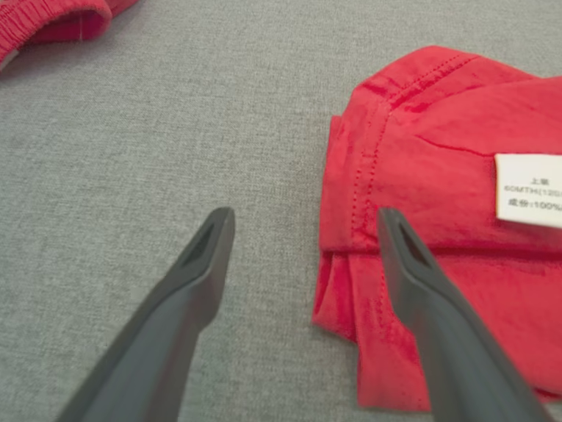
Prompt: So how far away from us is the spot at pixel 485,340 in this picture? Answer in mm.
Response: about 64 mm

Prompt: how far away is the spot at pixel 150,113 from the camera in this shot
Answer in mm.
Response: about 178 mm

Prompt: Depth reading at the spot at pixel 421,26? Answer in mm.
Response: about 230 mm

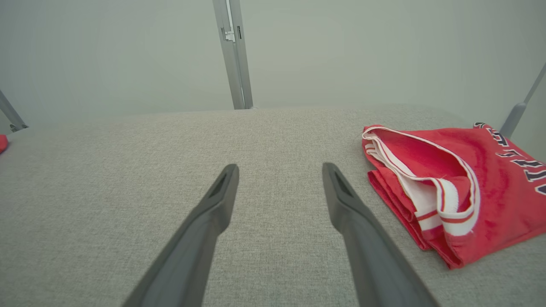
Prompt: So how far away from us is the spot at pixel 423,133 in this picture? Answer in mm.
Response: about 265 mm

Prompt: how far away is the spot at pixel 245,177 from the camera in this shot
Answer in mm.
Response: about 257 mm

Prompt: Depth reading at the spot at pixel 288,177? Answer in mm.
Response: about 254 mm

